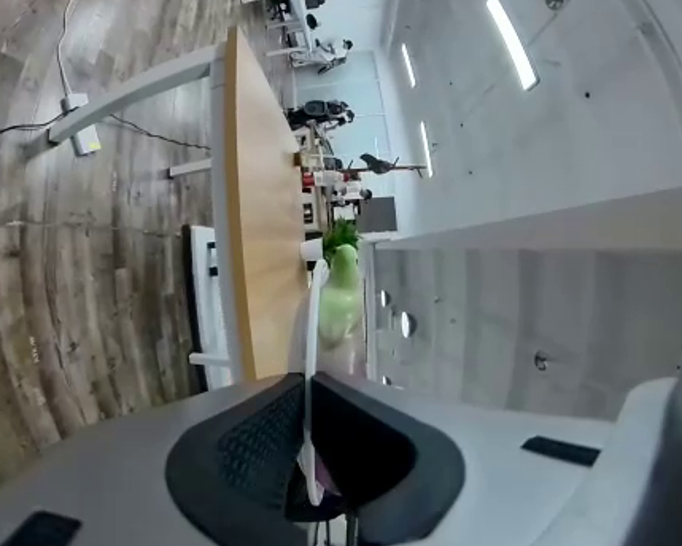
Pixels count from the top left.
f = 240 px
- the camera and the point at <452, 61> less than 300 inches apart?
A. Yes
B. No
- A
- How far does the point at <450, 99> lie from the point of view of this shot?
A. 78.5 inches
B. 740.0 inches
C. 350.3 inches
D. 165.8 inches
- D
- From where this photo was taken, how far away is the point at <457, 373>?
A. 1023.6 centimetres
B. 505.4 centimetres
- B
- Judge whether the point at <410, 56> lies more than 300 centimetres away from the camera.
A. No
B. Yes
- B
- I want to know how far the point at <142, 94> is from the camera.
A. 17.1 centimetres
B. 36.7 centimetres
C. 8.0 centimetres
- B
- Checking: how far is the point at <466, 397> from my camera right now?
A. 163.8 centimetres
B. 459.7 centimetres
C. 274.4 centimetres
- B
